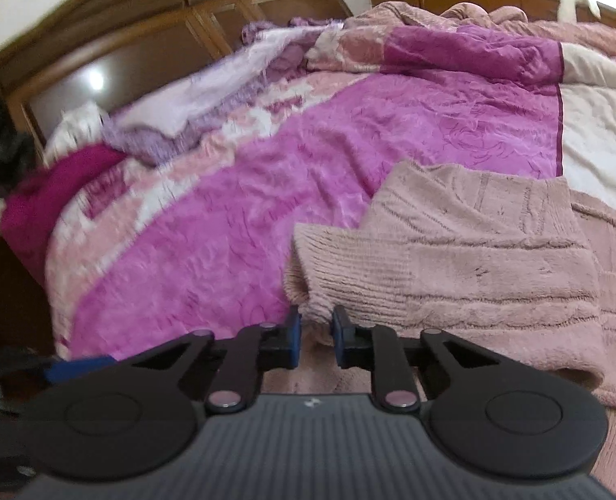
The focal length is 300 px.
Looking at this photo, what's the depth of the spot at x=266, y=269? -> Depth: 24.6 centimetres.
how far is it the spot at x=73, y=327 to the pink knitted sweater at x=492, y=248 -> Estimated: 42.2 centimetres.
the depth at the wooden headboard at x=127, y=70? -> Roughly 73.4 centimetres.
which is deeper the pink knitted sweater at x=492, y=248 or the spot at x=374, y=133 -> Farther: the spot at x=374, y=133
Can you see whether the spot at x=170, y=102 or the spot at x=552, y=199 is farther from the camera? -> That's the spot at x=170, y=102.
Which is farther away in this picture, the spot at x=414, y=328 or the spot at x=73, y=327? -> The spot at x=73, y=327 is more distant.
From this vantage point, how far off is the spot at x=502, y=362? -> I'd estimate 6.1 centimetres.
